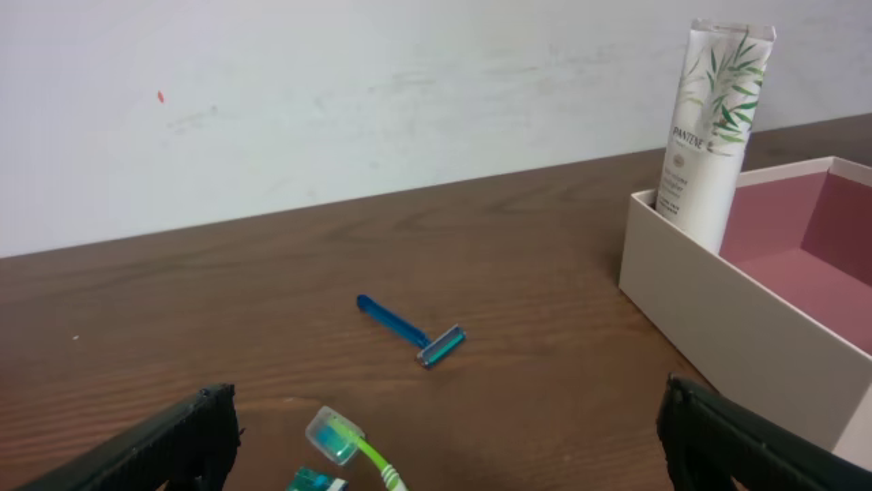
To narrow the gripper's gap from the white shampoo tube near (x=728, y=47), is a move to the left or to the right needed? Right.
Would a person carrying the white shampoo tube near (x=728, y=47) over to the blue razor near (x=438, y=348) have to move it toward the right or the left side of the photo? Left.
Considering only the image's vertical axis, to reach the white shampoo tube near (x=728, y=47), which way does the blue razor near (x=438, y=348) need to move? Up.
